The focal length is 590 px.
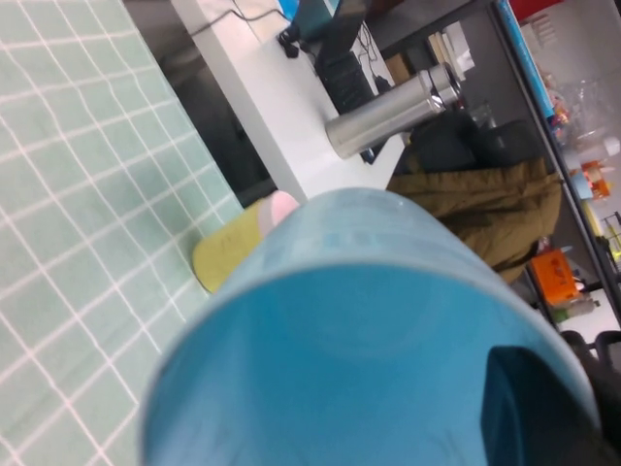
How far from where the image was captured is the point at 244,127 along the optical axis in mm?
847

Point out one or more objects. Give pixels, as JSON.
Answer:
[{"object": "cup", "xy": [369, 340]}]

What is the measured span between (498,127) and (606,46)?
109.0 cm

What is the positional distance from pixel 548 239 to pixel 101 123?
2.756 meters

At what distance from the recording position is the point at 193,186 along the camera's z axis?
0.606 metres

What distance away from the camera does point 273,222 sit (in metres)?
0.498

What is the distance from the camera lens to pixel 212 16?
819 mm

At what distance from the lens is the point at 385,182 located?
4.448 ft

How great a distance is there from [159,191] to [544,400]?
19.63 inches

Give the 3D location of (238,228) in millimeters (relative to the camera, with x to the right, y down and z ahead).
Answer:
(-66, -8, 519)

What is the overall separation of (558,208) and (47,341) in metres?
1.753

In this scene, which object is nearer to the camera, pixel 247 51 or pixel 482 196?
pixel 247 51

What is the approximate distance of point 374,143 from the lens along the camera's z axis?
1104 millimetres

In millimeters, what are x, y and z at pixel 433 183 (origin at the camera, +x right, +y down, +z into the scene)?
(357, -161, 1760)

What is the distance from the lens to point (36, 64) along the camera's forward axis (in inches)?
18.67

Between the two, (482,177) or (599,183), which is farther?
(599,183)

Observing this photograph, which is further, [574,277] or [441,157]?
[574,277]

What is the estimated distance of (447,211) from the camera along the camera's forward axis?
1.764m
